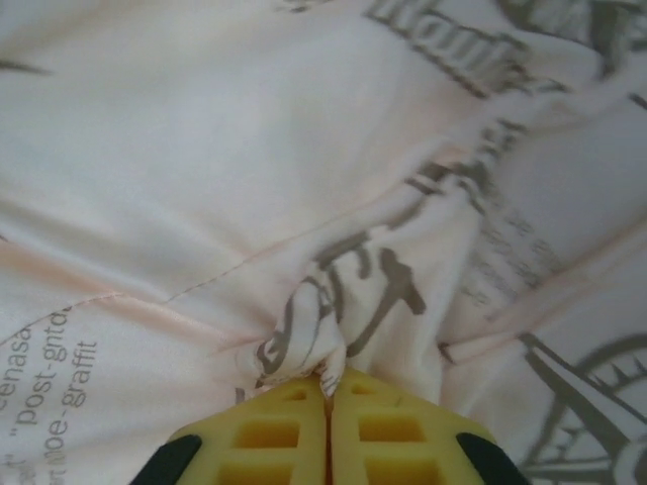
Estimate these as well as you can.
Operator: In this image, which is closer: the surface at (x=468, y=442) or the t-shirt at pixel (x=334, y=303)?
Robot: the surface at (x=468, y=442)
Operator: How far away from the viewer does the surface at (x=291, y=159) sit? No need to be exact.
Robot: 10 centimetres
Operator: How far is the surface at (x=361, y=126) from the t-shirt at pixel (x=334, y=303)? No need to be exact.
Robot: 4 centimetres
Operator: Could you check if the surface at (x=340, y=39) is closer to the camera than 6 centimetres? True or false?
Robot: false
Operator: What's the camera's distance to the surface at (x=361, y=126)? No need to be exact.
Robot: 10 centimetres
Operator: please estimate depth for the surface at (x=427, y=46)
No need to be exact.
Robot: 10 centimetres
